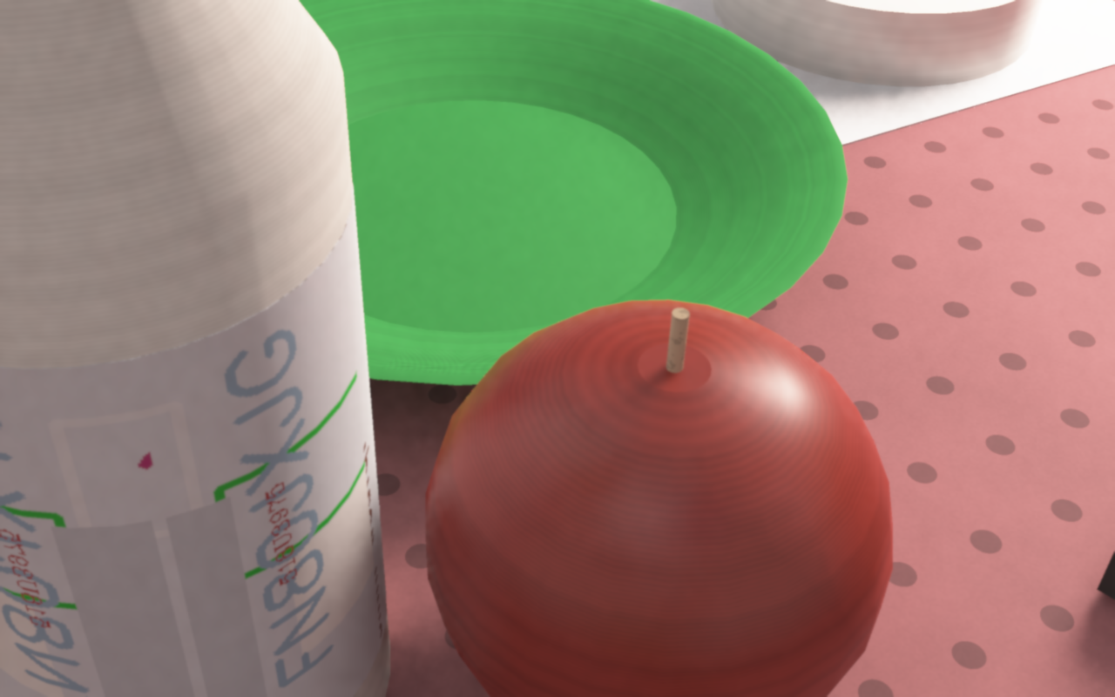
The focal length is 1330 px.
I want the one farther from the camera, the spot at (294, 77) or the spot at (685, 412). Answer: the spot at (685, 412)
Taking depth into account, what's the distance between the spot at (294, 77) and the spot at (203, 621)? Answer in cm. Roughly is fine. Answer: 8 cm
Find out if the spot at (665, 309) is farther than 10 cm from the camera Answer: yes
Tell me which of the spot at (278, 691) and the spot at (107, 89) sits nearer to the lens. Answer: the spot at (107, 89)
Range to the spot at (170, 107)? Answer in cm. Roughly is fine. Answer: 14 cm
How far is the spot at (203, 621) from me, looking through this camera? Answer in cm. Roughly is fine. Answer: 18 cm
